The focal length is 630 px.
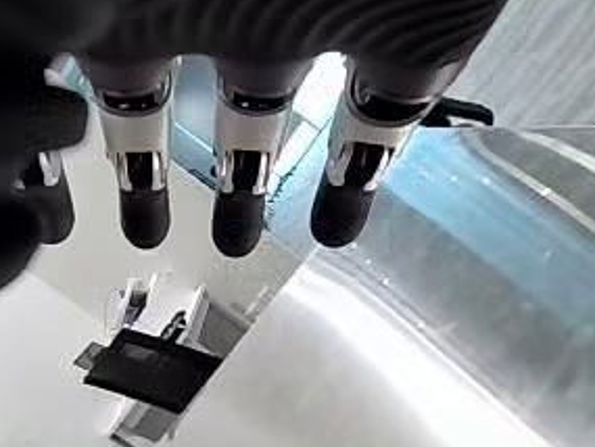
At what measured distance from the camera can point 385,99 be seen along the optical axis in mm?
139

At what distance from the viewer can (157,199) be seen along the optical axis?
0.602 feet

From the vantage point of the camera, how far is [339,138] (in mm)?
171

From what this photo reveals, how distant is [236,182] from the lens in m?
0.176

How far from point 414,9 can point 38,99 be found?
0.056 m

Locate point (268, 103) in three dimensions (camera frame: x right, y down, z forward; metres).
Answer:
(-0.007, -0.026, 0.152)

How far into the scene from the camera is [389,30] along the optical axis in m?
0.099

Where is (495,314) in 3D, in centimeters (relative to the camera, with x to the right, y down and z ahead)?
(10.5, 5.2, 37.7)

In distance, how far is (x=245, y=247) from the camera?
0.664 feet

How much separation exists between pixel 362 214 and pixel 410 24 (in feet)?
0.291

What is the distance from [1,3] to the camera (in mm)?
50

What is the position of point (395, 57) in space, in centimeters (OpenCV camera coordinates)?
(1.4, -2.4, 10.8)

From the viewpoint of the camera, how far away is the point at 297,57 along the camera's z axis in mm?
101

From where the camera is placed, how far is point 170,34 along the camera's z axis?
3.44 inches
